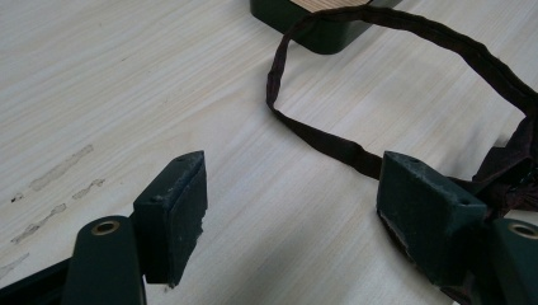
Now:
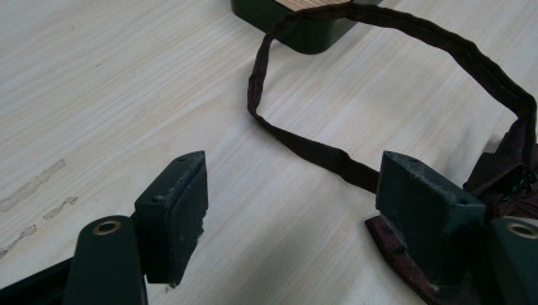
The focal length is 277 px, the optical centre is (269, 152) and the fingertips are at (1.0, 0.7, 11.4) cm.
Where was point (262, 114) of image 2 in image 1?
[279, 108]
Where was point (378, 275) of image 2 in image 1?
[390, 260]
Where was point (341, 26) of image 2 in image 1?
[356, 27]
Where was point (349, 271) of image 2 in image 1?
[361, 256]
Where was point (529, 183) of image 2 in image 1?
[536, 177]
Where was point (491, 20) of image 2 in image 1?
[501, 27]
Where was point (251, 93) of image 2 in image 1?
[270, 88]
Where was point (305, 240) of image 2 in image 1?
[319, 227]
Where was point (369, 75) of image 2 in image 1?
[382, 75]
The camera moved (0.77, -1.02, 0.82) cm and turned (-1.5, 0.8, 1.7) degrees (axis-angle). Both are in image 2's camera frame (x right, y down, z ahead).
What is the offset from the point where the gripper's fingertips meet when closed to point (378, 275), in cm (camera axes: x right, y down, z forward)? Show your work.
Match in image 1: (390, 260)
Lens distortion: small
With the camera's turn undone = (390, 260) rotated by (1.5, -0.8, -1.7) degrees = (387, 248)
Shift in y = 248 - 275 = -27 px
Pixels from centre = 248 - 152 = 96 px
Depth = (focal length * move down - pixels from centre * move ahead) / shift = (277 * (-1.02) - 96 * 0.82) / (-27) = (-282.54 - 78.72) / (-27) = -361.26 / (-27) = 13.4 cm
Right of the camera = (x - centre x) * depth / focal length = (378 - 269) * 13.4 / 277 = 5.3 cm
Down from the camera = (y - centre y) * depth / focal length = (275 - 152) * 13.4 / 277 = 6.0 cm
From the fingertips = (right, down, depth) - fingertips = (5.3, 6.0, 13.4) - (1.0, 0.7, 11.4) = (4.3, 5.3, 2.0) cm
Would closing now pinch that exact spot? no
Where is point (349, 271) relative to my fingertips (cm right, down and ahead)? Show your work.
Match in image 1: (361, 256)
Lens distortion: small
With the camera's turn undone = (361, 256) rotated by (1.5, -0.8, -1.7) degrees = (359, 245)
Shift in y = 245 - 271 = -26 px
Pixels from centre = 245 - 152 = 93 px
Depth = (focal length * move down - pixels from centre * move ahead) / shift = (277 * (-1.02) - 93 * 0.82) / (-26) = (-282.54 - 76.26) / (-26) = -358.8 / (-26) = 13.8 cm
Right of the camera = (x - centre x) * depth / focal length = (349 - 269) * 13.8 / 277 = 4.0 cm
Down from the camera = (y - centre y) * depth / focal length = (271 - 152) * 13.8 / 277 = 5.9 cm
From the fingertips = (right, down, depth) - fingertips = (4.0, 5.9, 13.8) - (1.0, 0.7, 11.4) = (3.0, 5.2, 2.4) cm
Would closing now pinch that exact spot? no
